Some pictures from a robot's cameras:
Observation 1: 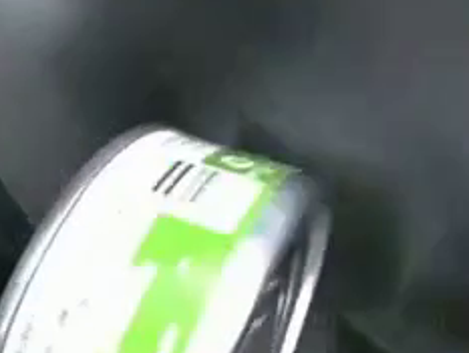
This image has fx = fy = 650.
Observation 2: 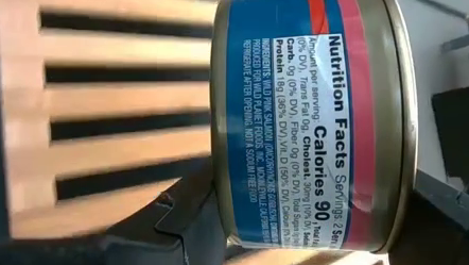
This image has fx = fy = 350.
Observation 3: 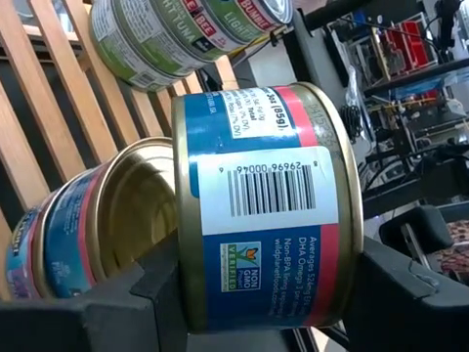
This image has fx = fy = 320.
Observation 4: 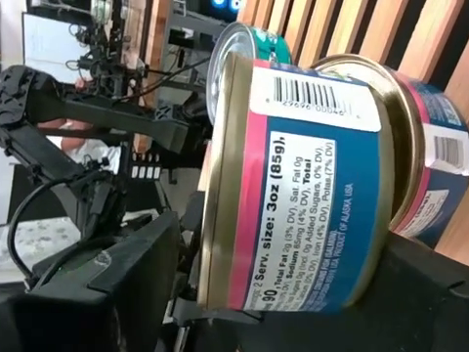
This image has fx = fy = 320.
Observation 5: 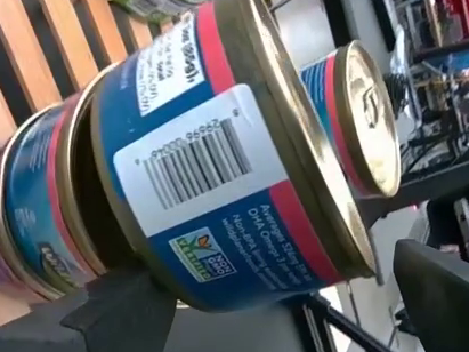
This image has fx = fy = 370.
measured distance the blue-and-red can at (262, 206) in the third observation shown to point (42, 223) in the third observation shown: 10.9 cm
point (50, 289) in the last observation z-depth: 12.9 cm
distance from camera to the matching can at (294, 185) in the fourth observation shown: 7.1 cm
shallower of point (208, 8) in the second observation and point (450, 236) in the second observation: point (450, 236) in the second observation
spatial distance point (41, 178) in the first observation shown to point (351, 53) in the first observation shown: 9.3 cm
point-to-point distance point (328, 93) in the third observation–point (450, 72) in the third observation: 30.1 cm
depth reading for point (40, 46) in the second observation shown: 17.1 cm
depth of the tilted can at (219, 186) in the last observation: 7.3 cm
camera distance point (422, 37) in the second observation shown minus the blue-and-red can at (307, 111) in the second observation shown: 262.4 cm
